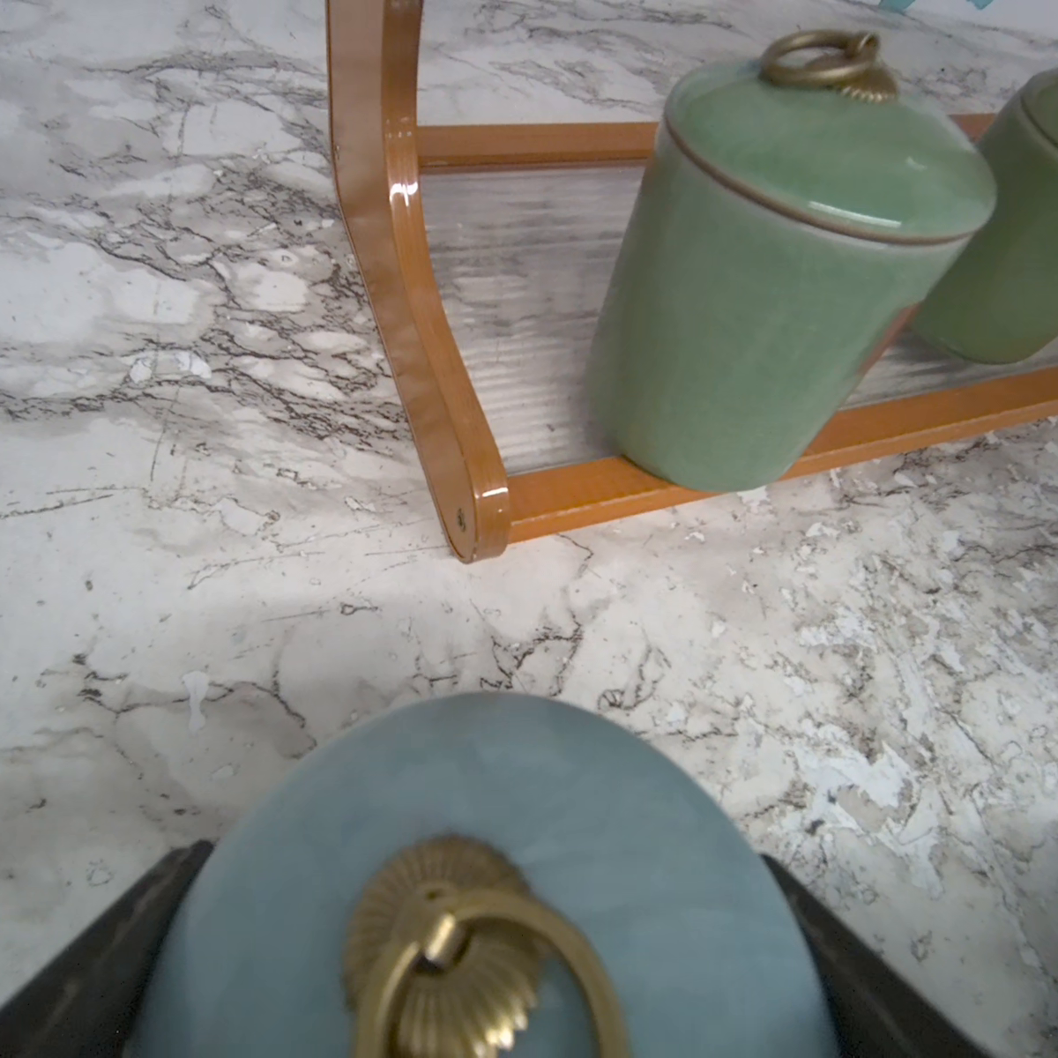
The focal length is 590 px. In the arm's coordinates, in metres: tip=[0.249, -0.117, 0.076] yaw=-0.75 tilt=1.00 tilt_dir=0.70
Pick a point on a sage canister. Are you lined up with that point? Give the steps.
Sage canister: pixel (815, 200)
Spot straight below the gripper: (462, 874)
Error right in the picture ≈ 0.063 m
Error up in the picture ≈ 0.111 m
Picture right, in the arm's axes = (cos(yaw), sin(yaw)) = (cos(-0.75), sin(-0.75)) = (0.732, -0.682)
Picture up, in the arm's axes = (-sin(yaw), cos(yaw)) = (0.682, 0.732)
Move = error right * picture right + error up * picture up = 0.063 * (0.732, -0.682) + 0.111 * (0.682, 0.732) = (0.122, 0.038) m
Goal = tip + move = (0.249, -0.117) + (0.122, 0.038) = (0.371, -0.079) m
Distance to move = sqrt(0.122^2 + 0.038^2) = 0.128 m
Lined up (within 0.02 m)? 0.128 >= 0.02, so no
